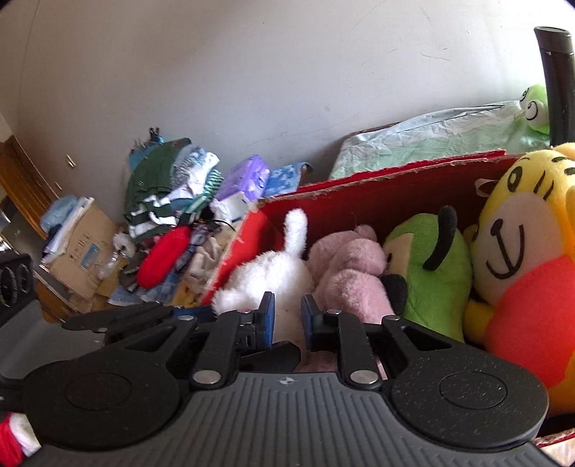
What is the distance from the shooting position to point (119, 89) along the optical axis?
71.6 centimetres

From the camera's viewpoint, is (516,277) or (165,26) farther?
(165,26)

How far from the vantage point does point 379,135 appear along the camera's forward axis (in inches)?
20.72

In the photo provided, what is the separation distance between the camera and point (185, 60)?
1.934ft

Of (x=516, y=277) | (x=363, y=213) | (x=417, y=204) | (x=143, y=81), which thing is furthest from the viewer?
(x=143, y=81)

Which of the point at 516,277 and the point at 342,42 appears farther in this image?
the point at 342,42

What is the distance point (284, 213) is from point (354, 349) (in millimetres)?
211

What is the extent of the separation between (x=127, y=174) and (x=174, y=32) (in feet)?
2.46

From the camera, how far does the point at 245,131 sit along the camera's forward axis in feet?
2.37

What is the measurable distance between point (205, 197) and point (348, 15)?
546 millimetres

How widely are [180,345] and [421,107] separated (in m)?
0.63

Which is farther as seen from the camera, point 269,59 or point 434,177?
point 269,59

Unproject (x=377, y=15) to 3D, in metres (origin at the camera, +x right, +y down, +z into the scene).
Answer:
(0.182, -0.443, 0.387)

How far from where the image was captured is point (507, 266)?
117mm

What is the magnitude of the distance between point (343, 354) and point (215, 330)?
0.136ft

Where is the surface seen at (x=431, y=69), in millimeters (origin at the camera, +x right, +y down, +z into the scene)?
(306, -348, 430)

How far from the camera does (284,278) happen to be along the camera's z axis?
192 mm

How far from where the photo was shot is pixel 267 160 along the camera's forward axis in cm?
77.6

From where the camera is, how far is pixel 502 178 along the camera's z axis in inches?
5.58

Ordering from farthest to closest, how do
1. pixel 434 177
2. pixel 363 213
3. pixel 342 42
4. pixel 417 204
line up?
1. pixel 342 42
2. pixel 363 213
3. pixel 417 204
4. pixel 434 177

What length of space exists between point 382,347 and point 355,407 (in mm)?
42

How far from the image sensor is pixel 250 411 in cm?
4.6

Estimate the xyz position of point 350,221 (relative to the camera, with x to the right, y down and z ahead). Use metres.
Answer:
(0.057, -0.011, 0.244)
